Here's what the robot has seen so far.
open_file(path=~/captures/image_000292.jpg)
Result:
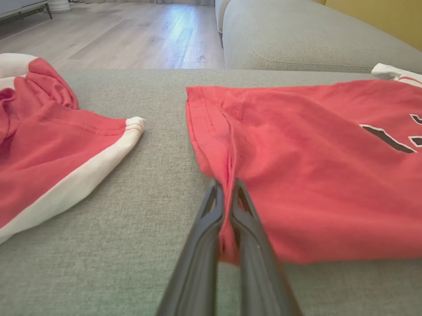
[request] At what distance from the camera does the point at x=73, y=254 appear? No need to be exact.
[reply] 5 in
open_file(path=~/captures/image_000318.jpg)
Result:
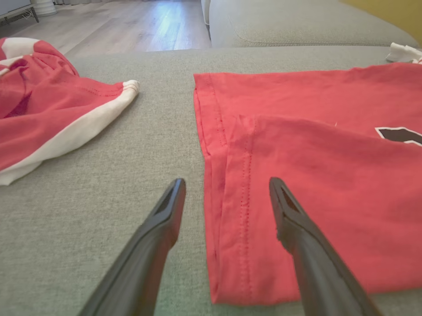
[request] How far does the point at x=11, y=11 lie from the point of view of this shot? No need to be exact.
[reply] 76 in
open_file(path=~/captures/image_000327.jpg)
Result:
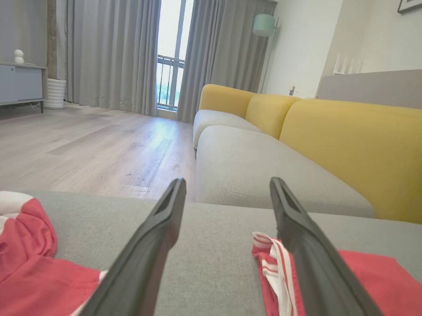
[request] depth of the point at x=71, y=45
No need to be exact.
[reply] 128 in
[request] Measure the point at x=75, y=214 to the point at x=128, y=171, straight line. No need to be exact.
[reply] 44 in
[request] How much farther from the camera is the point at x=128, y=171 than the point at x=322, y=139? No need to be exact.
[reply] 11 in
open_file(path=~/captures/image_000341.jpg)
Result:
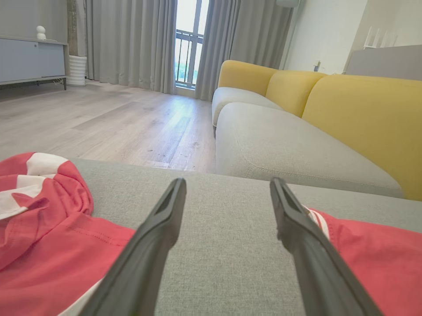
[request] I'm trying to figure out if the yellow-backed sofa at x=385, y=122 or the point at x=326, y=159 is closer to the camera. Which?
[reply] The point at x=326, y=159
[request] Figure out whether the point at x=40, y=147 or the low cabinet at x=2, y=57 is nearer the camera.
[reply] The point at x=40, y=147
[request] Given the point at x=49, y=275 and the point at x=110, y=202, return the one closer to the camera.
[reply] The point at x=49, y=275
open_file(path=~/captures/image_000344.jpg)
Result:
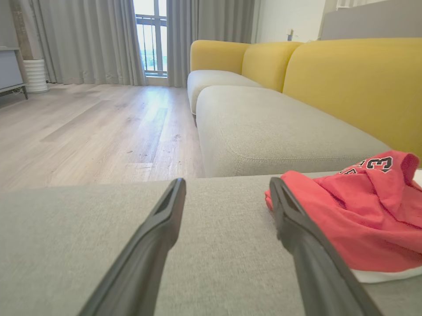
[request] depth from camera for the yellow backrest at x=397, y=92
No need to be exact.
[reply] 26 in
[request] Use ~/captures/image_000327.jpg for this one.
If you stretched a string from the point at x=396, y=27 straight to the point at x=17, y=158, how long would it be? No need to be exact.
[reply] 102 in
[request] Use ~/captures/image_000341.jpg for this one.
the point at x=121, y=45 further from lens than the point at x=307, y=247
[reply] Yes
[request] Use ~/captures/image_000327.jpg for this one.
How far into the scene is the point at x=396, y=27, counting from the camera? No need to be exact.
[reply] 53 in
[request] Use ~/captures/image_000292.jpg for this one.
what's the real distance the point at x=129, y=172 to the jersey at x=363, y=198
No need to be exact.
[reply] 6 in
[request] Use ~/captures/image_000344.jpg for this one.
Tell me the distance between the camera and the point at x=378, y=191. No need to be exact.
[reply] 8 in
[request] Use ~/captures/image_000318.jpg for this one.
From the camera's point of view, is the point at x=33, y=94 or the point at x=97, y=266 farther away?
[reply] The point at x=33, y=94
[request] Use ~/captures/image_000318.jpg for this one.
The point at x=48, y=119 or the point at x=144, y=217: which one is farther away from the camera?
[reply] The point at x=48, y=119
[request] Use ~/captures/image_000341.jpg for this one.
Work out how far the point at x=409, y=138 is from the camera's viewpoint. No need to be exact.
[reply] 27 in
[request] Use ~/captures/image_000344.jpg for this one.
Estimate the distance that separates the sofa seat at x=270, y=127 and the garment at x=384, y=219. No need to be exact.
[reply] 19 in
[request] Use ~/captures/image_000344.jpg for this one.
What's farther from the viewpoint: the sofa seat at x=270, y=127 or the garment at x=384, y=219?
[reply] The sofa seat
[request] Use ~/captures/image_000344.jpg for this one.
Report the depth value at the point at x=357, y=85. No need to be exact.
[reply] 33 in
